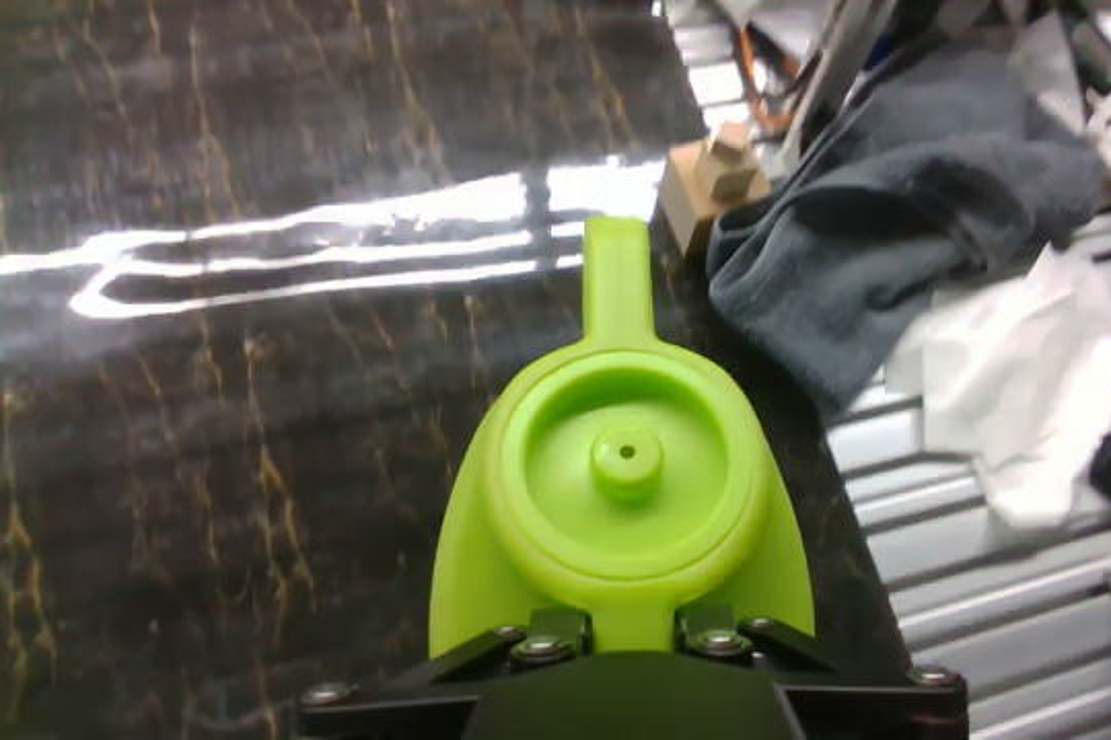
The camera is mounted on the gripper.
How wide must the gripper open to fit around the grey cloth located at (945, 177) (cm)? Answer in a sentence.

The physical width of the grey cloth located at (945, 177) comes out to 14 cm.

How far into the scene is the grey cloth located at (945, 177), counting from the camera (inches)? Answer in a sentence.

Relative to the camera, the grey cloth located at (945, 177) sits at a depth of 26 in.

